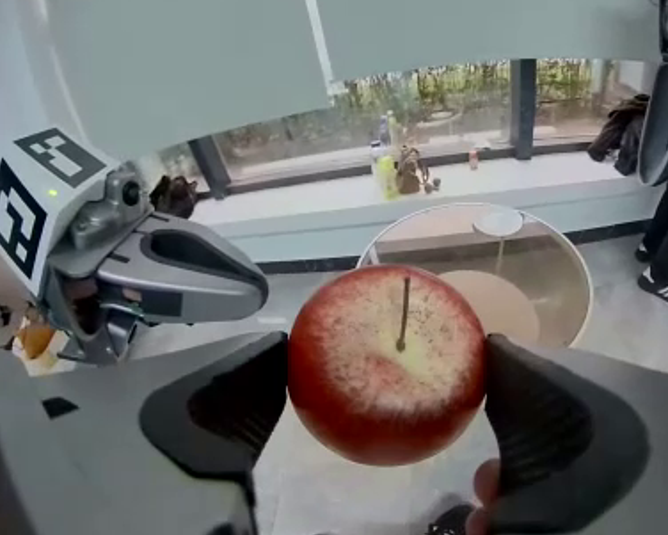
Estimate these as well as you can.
Prompt: I wonder if the plate located at (496,221) is further away from the camera than the red apple located at (389,365). Yes or no?
Response: Yes.

Prompt: I wonder if the spot at (590,155) is further away from the camera than the spot at (157,308). Yes or no?
Response: Yes.

Prompt: I wonder if the spot at (164,247) is further away from the camera than the spot at (446,207). Yes or no?
Response: No.

